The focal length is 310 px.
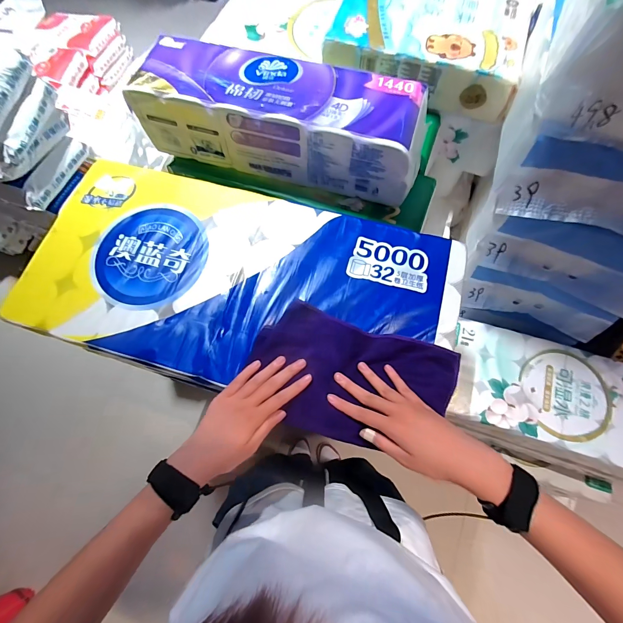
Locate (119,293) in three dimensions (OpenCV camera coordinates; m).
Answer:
(-0.304, -0.029, 0.493)

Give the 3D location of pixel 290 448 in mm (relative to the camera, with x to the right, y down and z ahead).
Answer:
(-90, 577, 1310)

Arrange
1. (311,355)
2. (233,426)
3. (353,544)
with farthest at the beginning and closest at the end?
(311,355)
(233,426)
(353,544)

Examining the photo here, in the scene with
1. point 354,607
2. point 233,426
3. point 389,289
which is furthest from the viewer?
point 389,289

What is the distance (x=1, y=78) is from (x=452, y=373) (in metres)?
1.447

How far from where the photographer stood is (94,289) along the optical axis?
494mm

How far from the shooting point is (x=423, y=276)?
482 mm

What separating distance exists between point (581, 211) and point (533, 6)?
44.5cm

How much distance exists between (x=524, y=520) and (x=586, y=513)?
122.5cm

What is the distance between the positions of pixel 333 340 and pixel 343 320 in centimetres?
4.2

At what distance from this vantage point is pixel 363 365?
42.8 cm

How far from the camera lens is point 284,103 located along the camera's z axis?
18.80 inches

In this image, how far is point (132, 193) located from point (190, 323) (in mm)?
283

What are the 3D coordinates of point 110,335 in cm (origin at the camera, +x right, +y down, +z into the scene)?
(-30.5, 3.7, 47.2)

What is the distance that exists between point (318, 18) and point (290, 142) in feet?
1.518

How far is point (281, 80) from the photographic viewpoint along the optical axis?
0.493m

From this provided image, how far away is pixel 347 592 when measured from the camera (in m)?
0.256

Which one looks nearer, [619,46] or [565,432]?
[619,46]

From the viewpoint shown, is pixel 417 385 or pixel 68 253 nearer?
pixel 417 385

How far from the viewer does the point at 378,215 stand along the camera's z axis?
1.841 ft

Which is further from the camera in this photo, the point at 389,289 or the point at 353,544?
the point at 389,289

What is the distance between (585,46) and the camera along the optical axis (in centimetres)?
34.7

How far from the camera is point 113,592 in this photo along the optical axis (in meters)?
0.291
